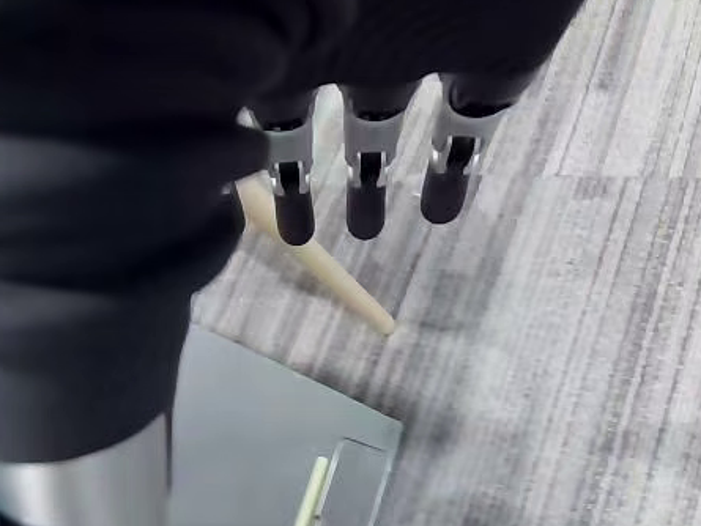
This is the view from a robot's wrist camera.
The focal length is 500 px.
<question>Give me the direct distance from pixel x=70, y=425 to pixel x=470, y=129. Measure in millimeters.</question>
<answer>118</answer>
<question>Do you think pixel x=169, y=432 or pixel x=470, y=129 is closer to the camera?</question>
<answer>pixel x=169, y=432</answer>
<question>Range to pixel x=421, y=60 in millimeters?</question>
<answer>89</answer>
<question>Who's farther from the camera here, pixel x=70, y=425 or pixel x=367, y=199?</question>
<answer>pixel x=367, y=199</answer>
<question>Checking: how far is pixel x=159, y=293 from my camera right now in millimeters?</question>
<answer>58</answer>
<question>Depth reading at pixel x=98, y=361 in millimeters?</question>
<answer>55</answer>
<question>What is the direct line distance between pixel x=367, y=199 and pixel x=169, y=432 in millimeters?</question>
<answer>122</answer>
